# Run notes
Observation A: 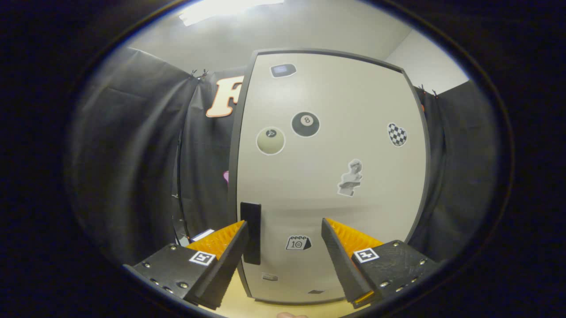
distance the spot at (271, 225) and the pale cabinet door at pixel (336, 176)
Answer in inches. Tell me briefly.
Roughly 4.8 inches in a straight line.
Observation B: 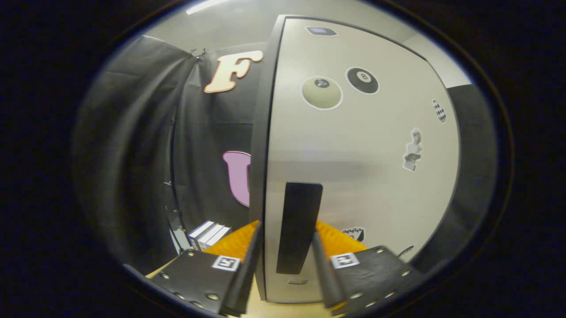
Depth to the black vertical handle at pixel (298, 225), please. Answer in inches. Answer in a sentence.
The black vertical handle at pixel (298, 225) sits about 4.5 inches away.
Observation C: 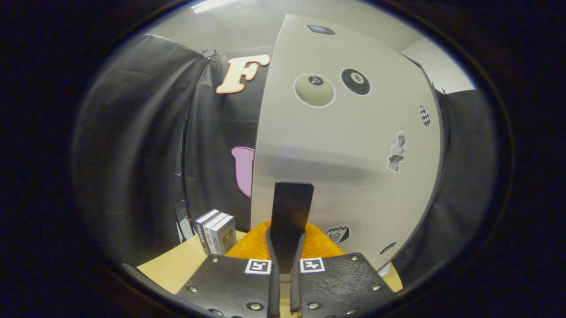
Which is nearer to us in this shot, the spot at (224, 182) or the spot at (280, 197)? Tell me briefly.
The spot at (280, 197), I think.
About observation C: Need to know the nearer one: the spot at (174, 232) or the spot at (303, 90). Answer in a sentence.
Pretty sure it's the spot at (303, 90).
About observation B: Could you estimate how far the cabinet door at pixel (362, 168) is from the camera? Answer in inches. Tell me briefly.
Looks like 5.5 inches.
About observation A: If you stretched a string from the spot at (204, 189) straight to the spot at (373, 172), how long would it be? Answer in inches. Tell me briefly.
Best guess: 30.4 inches.
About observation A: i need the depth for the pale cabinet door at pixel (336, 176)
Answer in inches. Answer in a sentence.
I'd say 7.4 inches.
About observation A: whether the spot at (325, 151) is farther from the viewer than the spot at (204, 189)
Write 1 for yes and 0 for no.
0
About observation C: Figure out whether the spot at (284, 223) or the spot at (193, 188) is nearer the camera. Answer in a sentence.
The spot at (284, 223) sits closer.
